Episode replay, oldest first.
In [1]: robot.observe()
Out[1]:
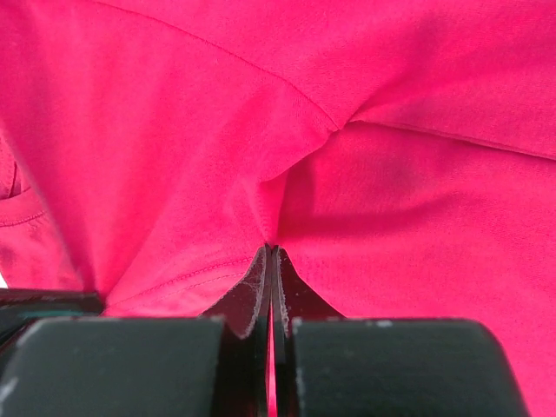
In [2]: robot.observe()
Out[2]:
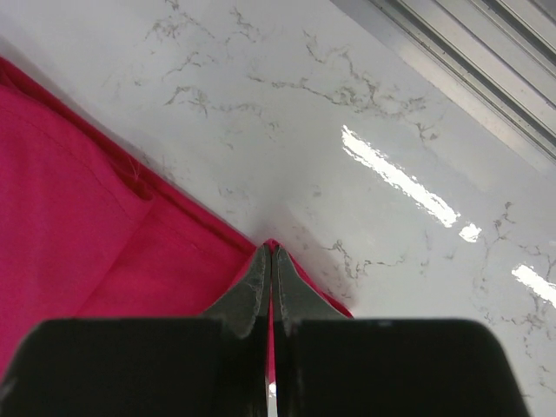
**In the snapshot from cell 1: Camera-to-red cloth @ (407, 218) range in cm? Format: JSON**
{"estimate_cm": 14.8}

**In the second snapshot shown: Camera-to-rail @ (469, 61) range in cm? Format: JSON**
{"estimate_cm": 15.0}

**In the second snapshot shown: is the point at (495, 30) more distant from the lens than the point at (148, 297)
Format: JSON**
{"estimate": false}

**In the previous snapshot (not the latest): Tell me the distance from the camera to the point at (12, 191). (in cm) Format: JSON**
{"estimate_cm": 21.7}

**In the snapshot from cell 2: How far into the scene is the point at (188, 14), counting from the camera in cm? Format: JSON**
{"estimate_cm": 15.1}

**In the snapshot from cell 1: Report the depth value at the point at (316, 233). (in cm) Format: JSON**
{"estimate_cm": 15.8}

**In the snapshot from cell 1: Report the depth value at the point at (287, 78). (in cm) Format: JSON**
{"estimate_cm": 14.3}

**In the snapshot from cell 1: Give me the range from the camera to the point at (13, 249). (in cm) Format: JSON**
{"estimate_cm": 23.4}

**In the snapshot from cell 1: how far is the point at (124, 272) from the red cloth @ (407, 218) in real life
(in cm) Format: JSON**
{"estimate_cm": 15.9}

